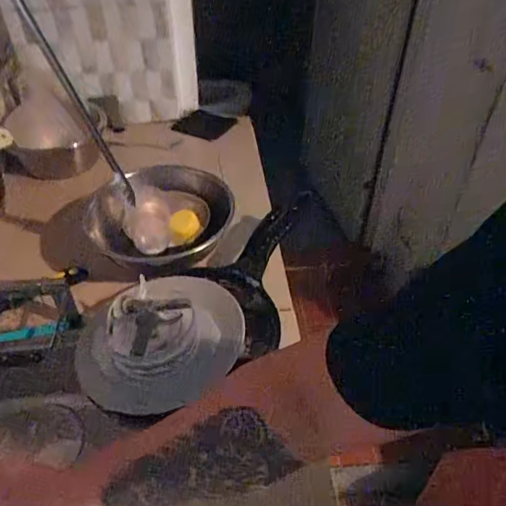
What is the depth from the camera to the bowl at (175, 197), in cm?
75.1
